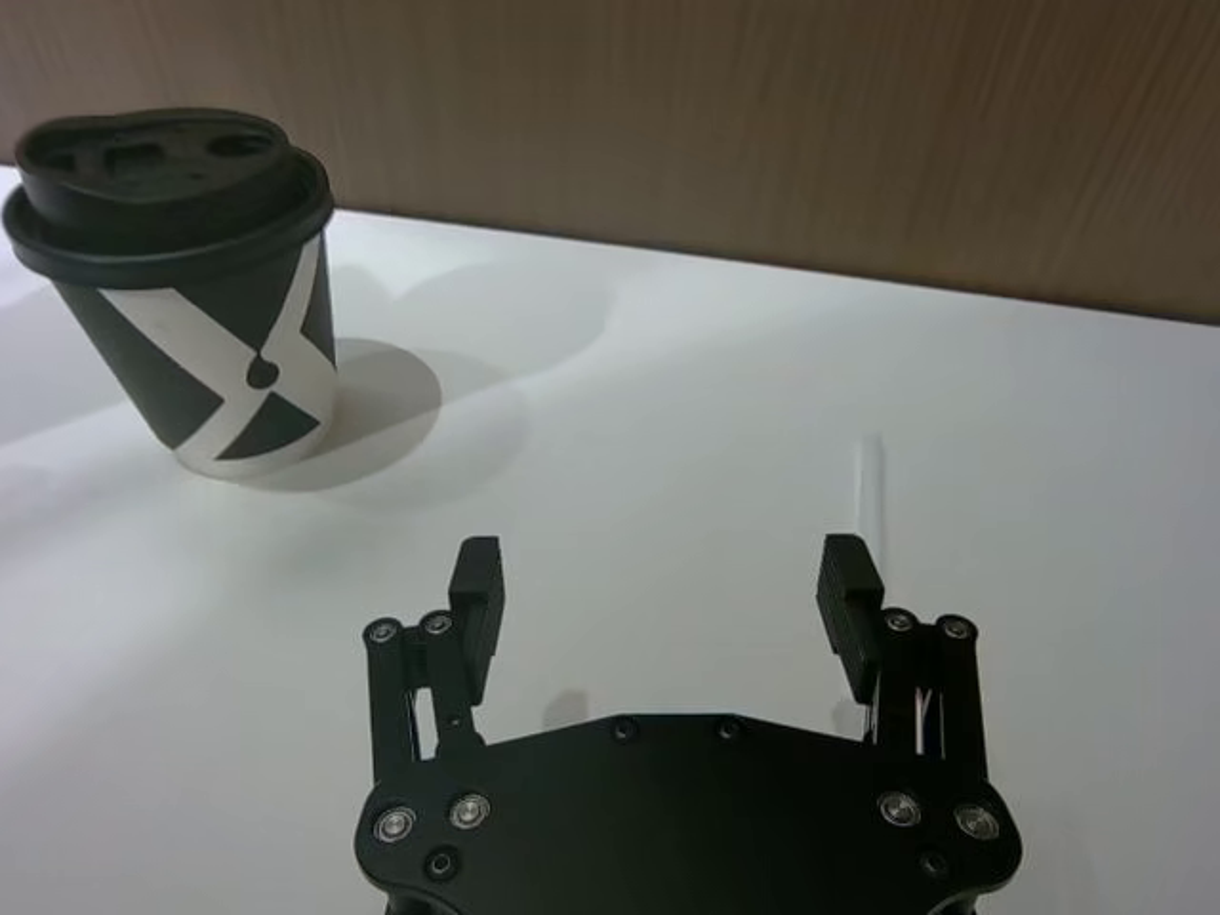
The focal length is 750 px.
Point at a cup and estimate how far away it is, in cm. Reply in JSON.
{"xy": [172, 220], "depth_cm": 20.4}
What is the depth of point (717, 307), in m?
0.370
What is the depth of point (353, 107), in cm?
38.4
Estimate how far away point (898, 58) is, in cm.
32.8
